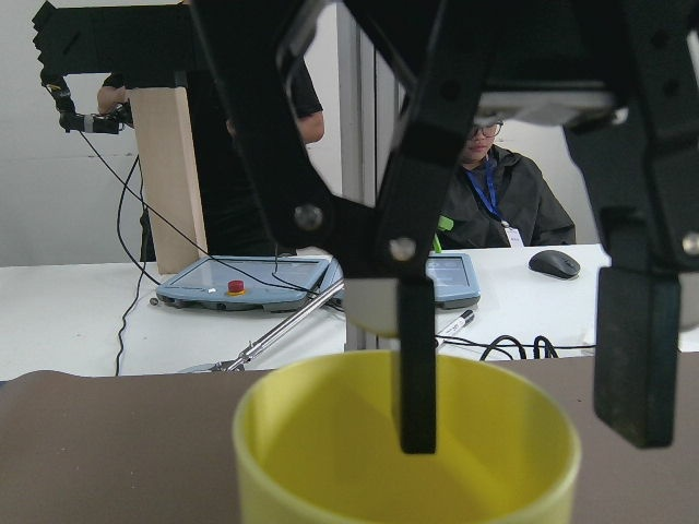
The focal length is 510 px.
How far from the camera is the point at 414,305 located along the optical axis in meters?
0.11

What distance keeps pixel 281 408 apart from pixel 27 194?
2726mm

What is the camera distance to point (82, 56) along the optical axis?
39.13 inches

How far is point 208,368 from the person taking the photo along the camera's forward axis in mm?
724

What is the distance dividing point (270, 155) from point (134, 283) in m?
1.10

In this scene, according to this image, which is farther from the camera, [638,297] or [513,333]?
[513,333]

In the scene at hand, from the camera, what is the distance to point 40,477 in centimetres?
40.5

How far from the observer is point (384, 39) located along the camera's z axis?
0.370 ft

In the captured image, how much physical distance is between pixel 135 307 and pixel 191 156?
35.9cm

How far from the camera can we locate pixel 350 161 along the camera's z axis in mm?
455

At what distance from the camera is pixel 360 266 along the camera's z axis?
11.4 centimetres

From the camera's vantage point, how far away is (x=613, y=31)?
0.11 m

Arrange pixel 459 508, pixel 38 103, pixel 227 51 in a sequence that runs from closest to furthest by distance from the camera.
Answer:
pixel 227 51 → pixel 459 508 → pixel 38 103

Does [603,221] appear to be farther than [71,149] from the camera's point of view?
No

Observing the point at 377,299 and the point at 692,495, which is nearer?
the point at 377,299

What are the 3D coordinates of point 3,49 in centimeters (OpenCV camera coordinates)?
(-148.6, -92.5, 216.3)

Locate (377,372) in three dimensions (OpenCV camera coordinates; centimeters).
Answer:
(0.7, 2.9, 13.7)

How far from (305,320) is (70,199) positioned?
6.534 ft

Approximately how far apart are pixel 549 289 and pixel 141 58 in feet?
3.04

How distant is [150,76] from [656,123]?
1.07 metres

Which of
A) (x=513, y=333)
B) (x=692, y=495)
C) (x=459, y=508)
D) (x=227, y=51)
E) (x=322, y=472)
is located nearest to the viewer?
(x=227, y=51)

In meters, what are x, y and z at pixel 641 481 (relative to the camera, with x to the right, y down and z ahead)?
(0.220, 0.164, 0.382)

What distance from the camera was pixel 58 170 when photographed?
2350 mm
